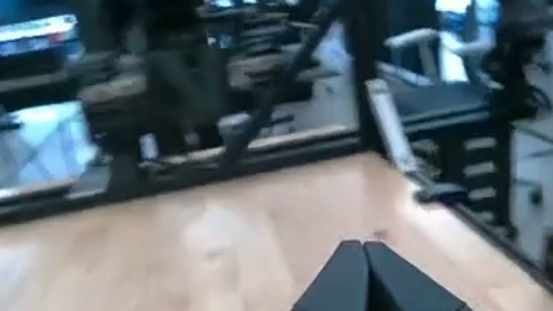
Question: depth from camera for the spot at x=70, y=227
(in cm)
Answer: 68.0

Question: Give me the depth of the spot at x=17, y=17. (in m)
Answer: 1.144

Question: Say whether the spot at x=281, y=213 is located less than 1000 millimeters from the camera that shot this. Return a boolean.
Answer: True

